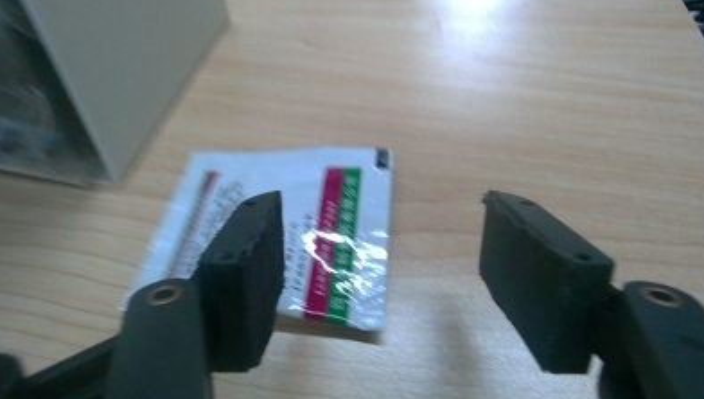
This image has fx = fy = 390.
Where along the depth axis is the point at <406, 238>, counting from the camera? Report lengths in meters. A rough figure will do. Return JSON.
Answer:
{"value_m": 0.15}
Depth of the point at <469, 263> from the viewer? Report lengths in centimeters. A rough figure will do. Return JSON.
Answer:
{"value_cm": 14}
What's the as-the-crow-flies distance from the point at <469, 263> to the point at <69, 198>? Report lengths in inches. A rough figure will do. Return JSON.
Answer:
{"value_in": 6}
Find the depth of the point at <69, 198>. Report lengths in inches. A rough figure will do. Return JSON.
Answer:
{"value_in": 6}
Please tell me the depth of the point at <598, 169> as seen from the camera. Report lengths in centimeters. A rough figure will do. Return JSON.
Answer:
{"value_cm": 16}
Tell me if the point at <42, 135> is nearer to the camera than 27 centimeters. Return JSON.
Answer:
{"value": true}
